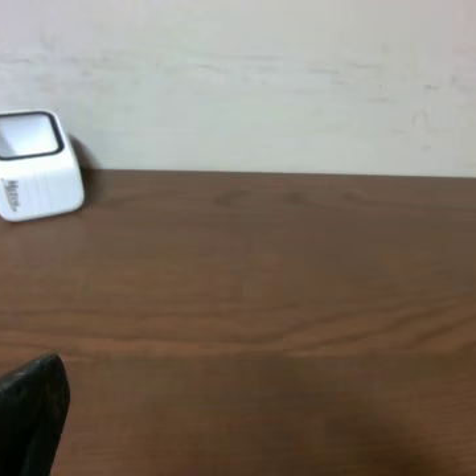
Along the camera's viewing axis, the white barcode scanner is 17 inches out.
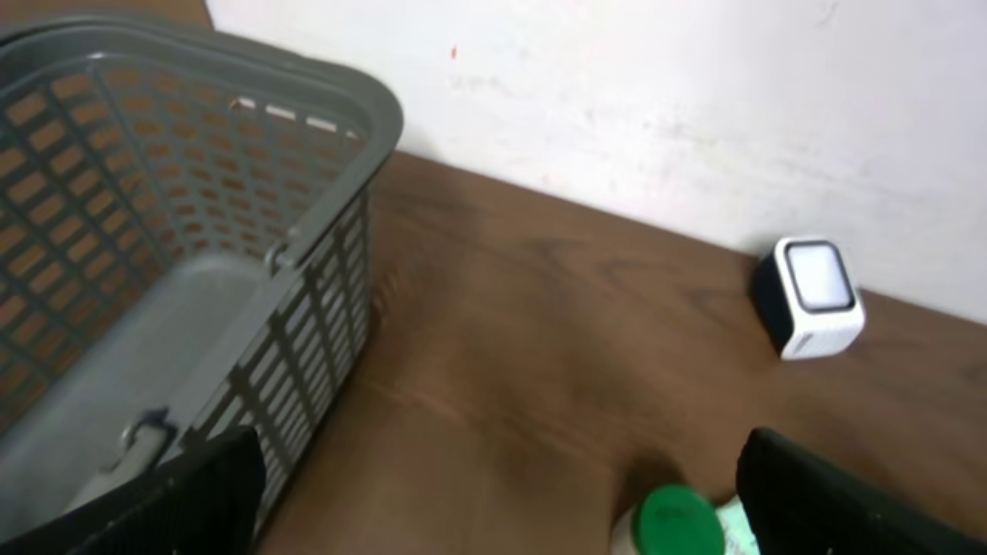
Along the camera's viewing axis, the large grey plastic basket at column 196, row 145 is 17 inches out.
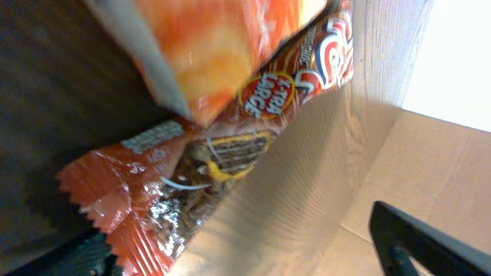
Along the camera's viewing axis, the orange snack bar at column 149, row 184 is 3 inches out.
